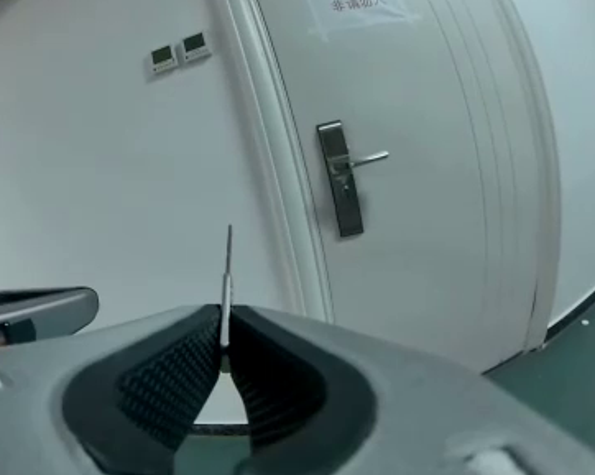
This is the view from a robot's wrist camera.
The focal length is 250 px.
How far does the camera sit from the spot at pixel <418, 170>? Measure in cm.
about 71.6cm
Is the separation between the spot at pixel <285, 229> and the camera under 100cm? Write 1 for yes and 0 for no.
1
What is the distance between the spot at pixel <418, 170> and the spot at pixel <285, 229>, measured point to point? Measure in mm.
about 427mm
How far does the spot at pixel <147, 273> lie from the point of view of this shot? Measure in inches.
about 28.7in
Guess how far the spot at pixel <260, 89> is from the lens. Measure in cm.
about 59.8cm
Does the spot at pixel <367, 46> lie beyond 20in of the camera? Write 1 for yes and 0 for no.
1
